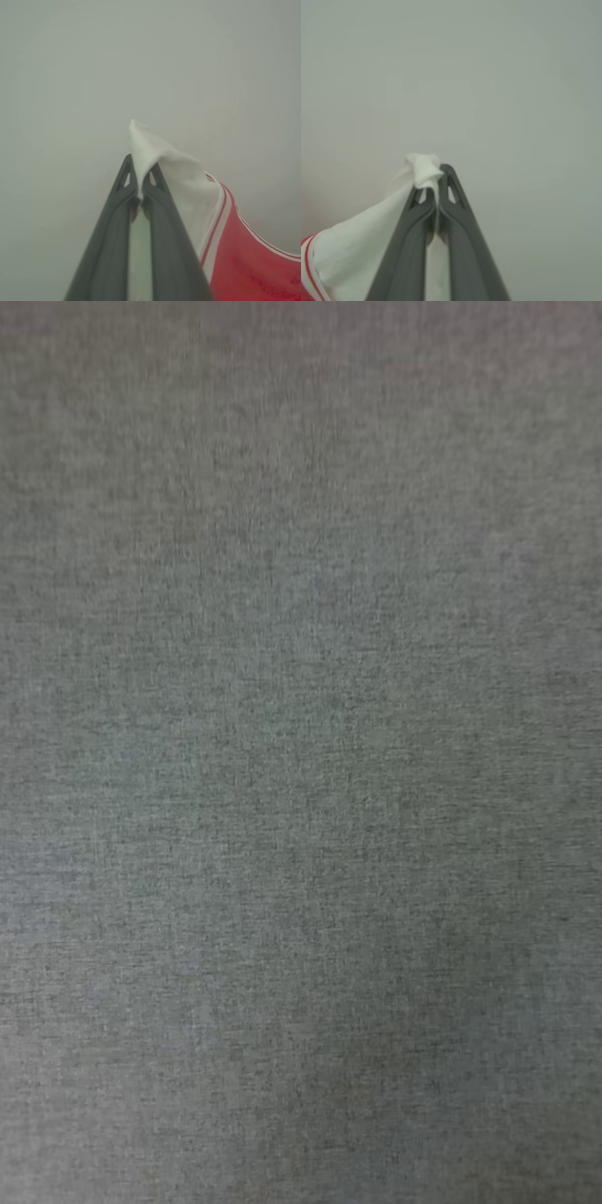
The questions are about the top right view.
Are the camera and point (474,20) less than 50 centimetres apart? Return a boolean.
True
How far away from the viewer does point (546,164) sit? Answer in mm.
295 millimetres.
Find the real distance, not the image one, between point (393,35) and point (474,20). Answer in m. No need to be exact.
0.09 metres.
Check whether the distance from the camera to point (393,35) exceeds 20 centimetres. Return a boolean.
True
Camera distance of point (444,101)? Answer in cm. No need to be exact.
29 centimetres.
